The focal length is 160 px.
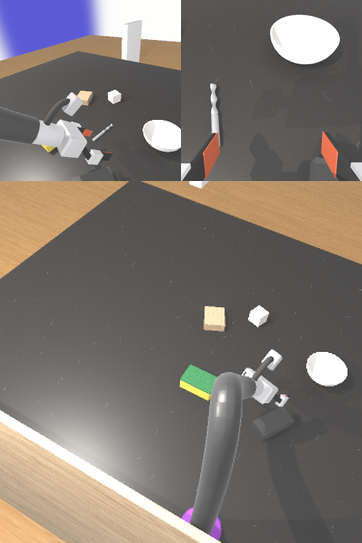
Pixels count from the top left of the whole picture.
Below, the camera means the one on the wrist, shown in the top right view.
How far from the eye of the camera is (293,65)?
10.83 inches

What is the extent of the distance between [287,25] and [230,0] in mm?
192

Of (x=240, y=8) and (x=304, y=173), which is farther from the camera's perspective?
(x=240, y=8)

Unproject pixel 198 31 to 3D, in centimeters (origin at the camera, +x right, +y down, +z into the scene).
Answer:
(-14.5, -11.7, 32.1)

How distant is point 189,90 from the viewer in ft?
0.780

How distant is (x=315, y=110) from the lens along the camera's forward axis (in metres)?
0.225

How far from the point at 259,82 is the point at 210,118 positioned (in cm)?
8.8

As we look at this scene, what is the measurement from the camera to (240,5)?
1.261 ft

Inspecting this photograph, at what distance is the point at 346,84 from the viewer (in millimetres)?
255

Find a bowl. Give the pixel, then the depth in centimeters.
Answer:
(304,38), 30.8 centimeters

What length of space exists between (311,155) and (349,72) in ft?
0.512

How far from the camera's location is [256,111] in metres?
0.221

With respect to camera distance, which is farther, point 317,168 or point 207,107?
point 207,107

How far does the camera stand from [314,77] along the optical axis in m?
0.261

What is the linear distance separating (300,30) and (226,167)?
0.851 feet

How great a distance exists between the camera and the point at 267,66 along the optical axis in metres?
0.271

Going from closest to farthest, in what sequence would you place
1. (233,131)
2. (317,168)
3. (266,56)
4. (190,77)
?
1. (317,168)
2. (233,131)
3. (190,77)
4. (266,56)

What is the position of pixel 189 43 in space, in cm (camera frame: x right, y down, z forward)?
(-15.3, -8.9, 30.0)
